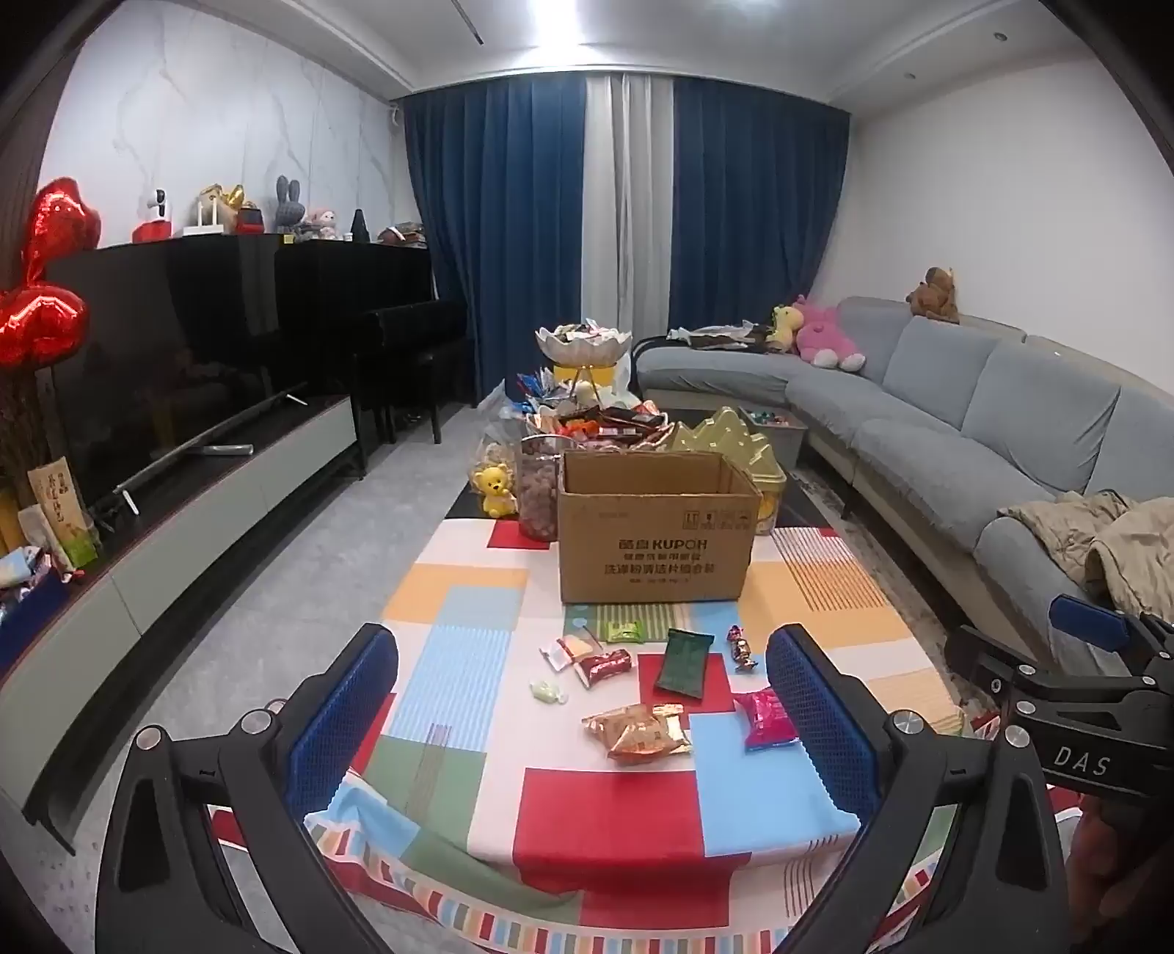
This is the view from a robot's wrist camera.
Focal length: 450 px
How wide should I open the fingers to get around the open cardboard box (cm)? Reply in plain English.
Roughly 23.1 centimeters.
which is nearer, the red packet at x=604, y=666 or the white bowl
Reply in plain English.
The red packet is nearer.
Based on this photo, what's the distance between the jar at x=541, y=489 and the open cardboard box at x=657, y=540 (cm)? Reply in plain English.
It's about 21.6 centimeters.
Which is the more faraway one, the dark green packet at x=684, y=663 or the gold packet at x=640, y=732? Reply in plain English.
I think the dark green packet.
Between the open cardboard box and the jar, which is further from where the shot was taken? Reply in plain English.
Farther: the jar
Which is further into the scene, the patchwork tablecloth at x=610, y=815 or the yellow toy? Reply in plain English.
The yellow toy, by depth.
